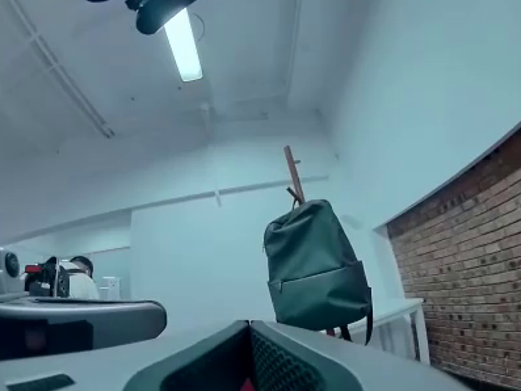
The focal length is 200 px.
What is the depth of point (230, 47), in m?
1.443
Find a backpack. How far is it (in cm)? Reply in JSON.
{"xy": [316, 268], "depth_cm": 57.6}
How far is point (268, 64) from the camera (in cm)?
166.8
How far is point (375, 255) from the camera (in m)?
1.719
